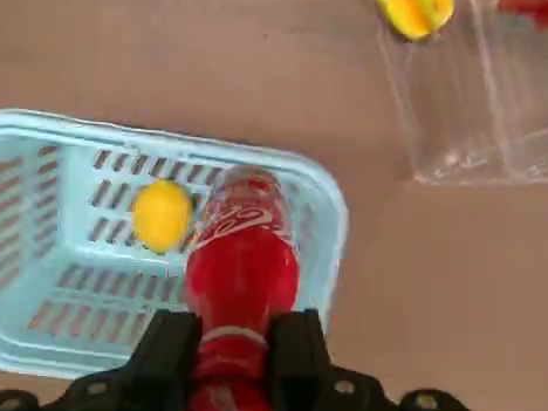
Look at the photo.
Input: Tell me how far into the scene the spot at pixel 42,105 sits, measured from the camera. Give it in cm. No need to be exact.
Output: 50 cm.
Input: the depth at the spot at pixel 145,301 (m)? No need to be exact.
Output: 0.50 m.
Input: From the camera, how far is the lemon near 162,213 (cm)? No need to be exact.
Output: 49 cm.
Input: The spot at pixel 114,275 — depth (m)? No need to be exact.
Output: 0.53 m.
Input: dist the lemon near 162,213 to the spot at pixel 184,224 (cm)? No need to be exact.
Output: 3 cm.
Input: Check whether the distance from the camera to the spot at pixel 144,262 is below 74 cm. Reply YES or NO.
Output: YES.
